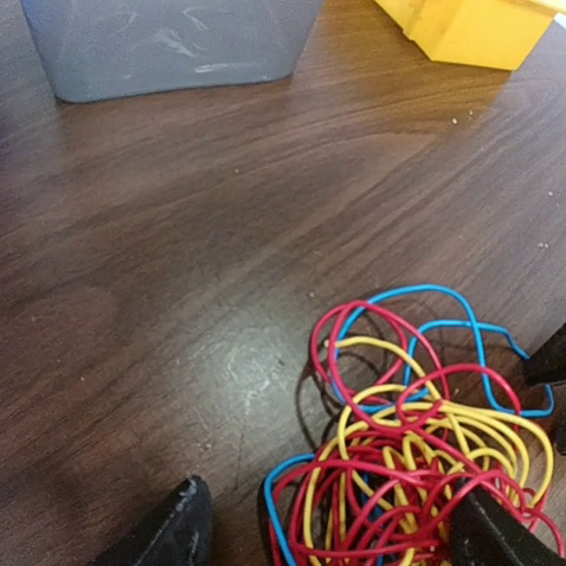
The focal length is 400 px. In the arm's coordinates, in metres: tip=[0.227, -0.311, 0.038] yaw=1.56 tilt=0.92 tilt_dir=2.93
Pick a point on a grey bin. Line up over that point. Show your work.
Grey bin: pixel (104, 47)
Spot straight below the gripper: (314, 497)
Gap right in the image: about -0.103 m
Gap up in the image: about 0.153 m
Image right, in the arm's axes = (cos(yaw), sin(yaw)) = (cos(1.56), sin(1.56)) = (0.011, 1.000)
Image up, in the arm's axes = (-sin(yaw), cos(yaw)) = (-1.000, 0.011)
Move = gap right * image right + gap up * image up = -0.103 * (0.011, 1.000) + 0.153 * (-1.000, 0.011) = (-0.154, -0.101) m
Goal = tip + move = (0.227, -0.311) + (-0.154, -0.101) = (0.073, -0.412) m
Distance to move = sqrt((-0.154)^2 + (-0.101)^2) = 0.184 m
Lined up before the move (within 0.02 m)? 0.184 >= 0.02, so no
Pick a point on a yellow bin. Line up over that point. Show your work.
Yellow bin: pixel (486, 32)
Spot straight below the gripper: (314, 497)
Gap right in the image: about 0.107 m
Gap up in the image: about 0.273 m
Image right, in the arm's axes = (cos(yaw), sin(yaw)) = (cos(1.56), sin(1.56)) = (0.011, 1.000)
Image up, in the arm's axes = (-sin(yaw), cos(yaw)) = (-1.000, 0.011)
Move = gap right * image right + gap up * image up = 0.107 * (0.011, 1.000) + 0.273 * (-1.000, 0.011) = (-0.272, 0.110) m
Goal = tip + move = (0.227, -0.311) + (-0.272, 0.110) = (-0.045, -0.201) m
Distance to move = sqrt((-0.272)^2 + 0.110^2) = 0.293 m
Lined up before the move (within 0.02 m)? 0.293 >= 0.02, so no
